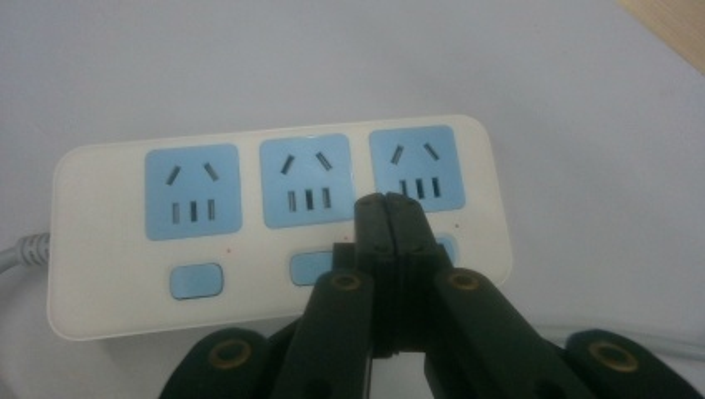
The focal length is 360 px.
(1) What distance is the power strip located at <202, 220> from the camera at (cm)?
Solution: I'd say 13.0 centimetres.
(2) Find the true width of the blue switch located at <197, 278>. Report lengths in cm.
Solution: Just about 1.1 centimetres.
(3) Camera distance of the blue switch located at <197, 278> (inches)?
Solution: Approximately 5.0 inches.
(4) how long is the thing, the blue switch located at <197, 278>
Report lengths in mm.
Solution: I'd say 18 millimetres.
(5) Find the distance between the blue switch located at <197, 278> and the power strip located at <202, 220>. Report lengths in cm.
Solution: About 2.1 centimetres, straight-line.
